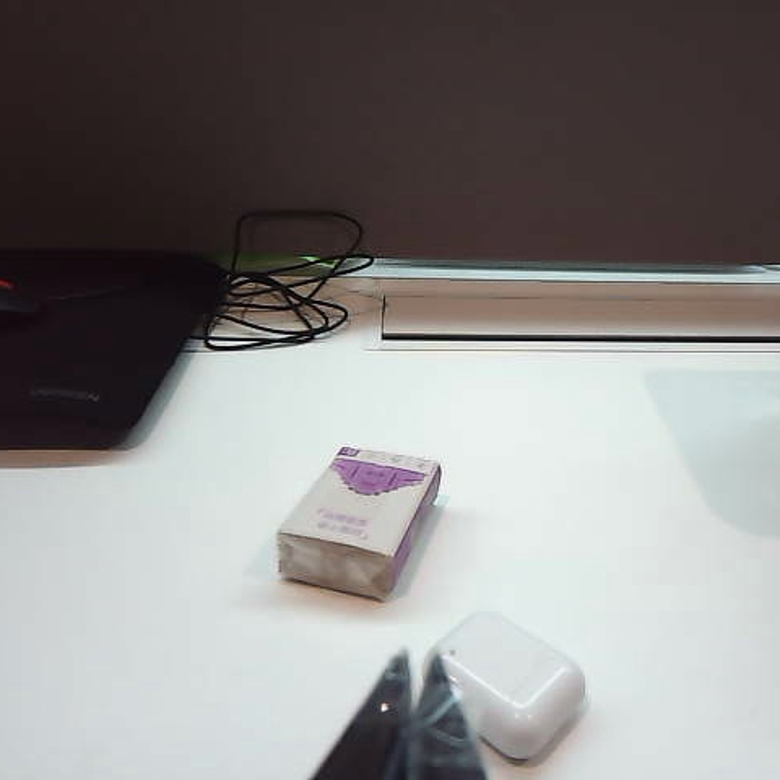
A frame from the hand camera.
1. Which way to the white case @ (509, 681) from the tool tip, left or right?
right
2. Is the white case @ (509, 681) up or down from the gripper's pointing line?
down
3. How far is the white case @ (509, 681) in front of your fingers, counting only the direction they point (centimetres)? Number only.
11.8
